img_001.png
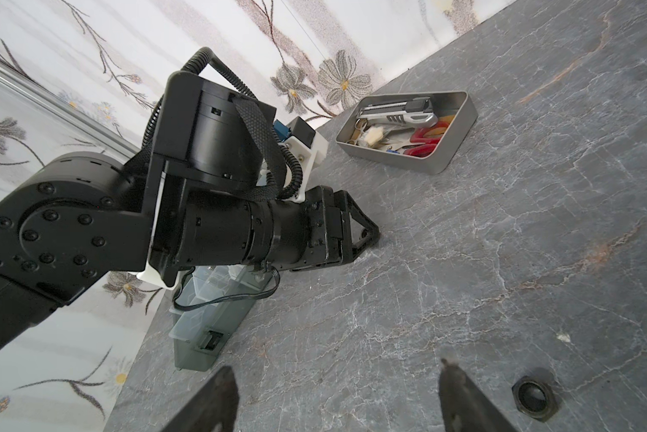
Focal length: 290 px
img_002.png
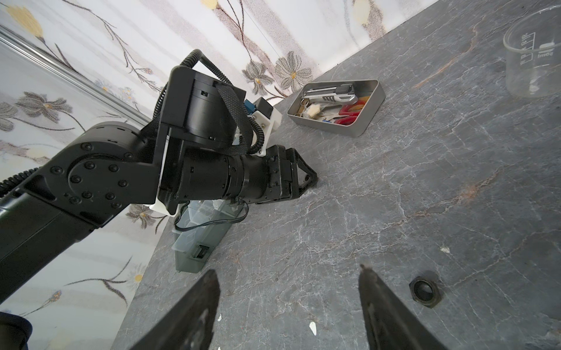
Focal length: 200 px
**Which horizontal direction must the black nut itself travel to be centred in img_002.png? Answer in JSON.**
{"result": "left"}

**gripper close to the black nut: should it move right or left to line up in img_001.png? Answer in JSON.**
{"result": "right"}

